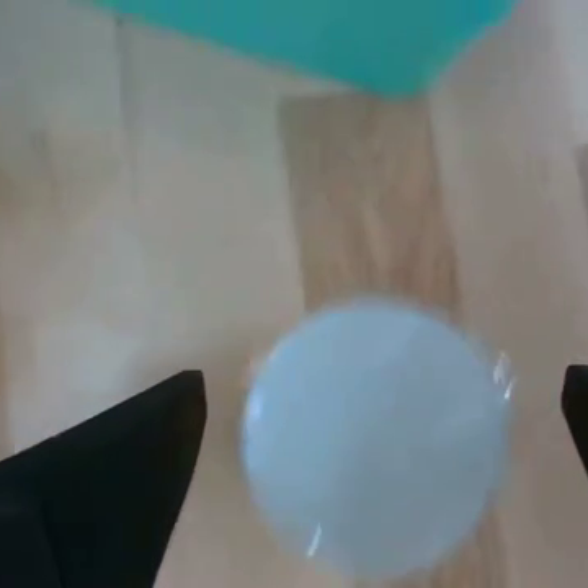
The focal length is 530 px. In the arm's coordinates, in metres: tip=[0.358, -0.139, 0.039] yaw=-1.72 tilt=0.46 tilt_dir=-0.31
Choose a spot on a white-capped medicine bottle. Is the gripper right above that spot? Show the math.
White-capped medicine bottle: pixel (376, 433)
Going straight down, the gripper lands at: (381, 391)
Error right in the picture ≈ -0.002 m
Error up in the picture ≈ -0.008 m
Picture right, in the arm's axes = (cos(yaw), sin(yaw)) = (cos(-1.72), sin(-1.72)) = (-0.149, -0.989)
Picture up, in the arm's axes = (-sin(yaw), cos(yaw)) = (0.989, -0.149)
Move = error right × picture right + error up × picture up = -0.002 × (-0.149, -0.989) + (-0.008) × (0.989, -0.149) = (-0.008, 0.003) m
Goal = tip + move = (0.358, -0.139) + (-0.008, 0.003) = (0.350, -0.136) m
Distance to move = √((-0.008)² + 0.003²) = 0.009 m
Lined up (within 0.02 m)? 0.009 < 0.02, so yes
